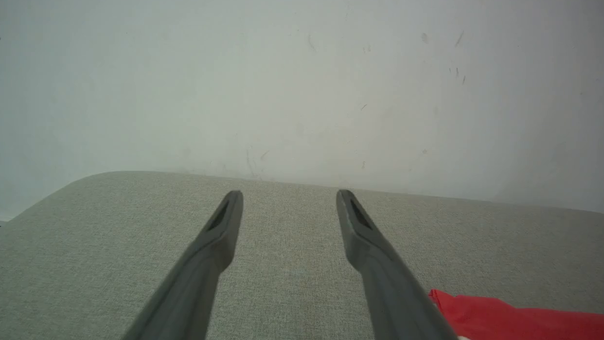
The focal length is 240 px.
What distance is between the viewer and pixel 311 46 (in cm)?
43.0

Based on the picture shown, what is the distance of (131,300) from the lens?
7.84 inches

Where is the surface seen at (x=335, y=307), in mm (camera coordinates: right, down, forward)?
(30, 121, 214)

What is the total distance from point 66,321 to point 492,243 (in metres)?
0.453

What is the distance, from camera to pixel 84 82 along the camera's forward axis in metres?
0.479

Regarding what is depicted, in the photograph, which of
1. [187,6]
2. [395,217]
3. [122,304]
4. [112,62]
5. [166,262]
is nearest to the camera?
[122,304]

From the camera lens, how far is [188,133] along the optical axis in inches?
20.92

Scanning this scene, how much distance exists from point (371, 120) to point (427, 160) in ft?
0.541

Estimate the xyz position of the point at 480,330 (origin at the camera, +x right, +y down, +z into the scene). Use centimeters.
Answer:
(15.2, 13.7, 20.2)

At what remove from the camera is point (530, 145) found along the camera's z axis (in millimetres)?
515

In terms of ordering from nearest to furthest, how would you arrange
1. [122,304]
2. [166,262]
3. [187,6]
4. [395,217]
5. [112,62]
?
[122,304] < [166,262] < [395,217] < [187,6] < [112,62]

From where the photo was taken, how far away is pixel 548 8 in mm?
384

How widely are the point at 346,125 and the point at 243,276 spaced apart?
370mm

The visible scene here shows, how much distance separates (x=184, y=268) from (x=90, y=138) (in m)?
0.685

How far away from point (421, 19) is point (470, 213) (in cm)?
33.5

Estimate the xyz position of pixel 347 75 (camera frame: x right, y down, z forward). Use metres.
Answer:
(0.087, -0.181, 0.453)

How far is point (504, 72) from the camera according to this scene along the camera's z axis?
17.34 inches

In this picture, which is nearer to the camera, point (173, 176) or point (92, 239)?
point (92, 239)

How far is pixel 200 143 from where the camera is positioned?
1.783ft

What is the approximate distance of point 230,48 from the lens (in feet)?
1.434

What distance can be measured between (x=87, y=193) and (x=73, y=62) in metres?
0.315

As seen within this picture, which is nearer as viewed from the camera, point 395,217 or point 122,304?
point 122,304

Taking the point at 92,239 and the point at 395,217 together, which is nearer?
the point at 92,239
